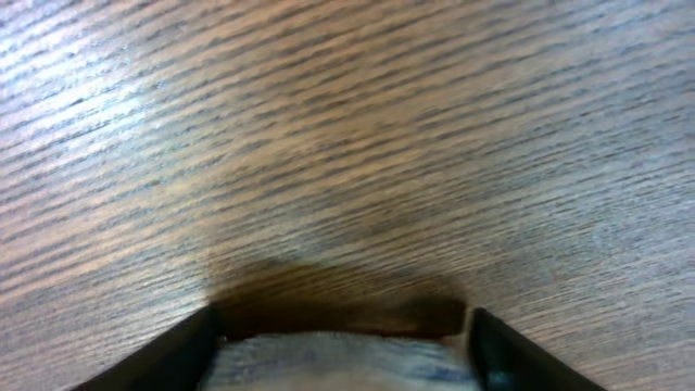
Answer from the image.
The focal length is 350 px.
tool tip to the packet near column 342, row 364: 0.4 in
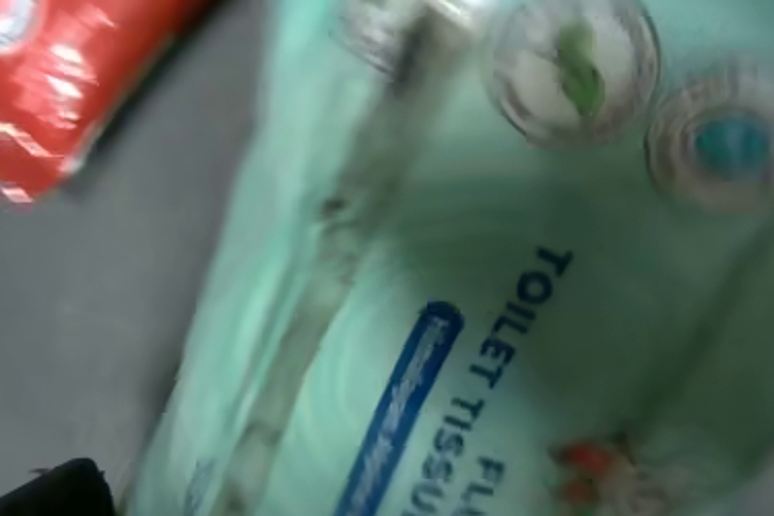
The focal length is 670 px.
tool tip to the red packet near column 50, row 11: 3.2 in
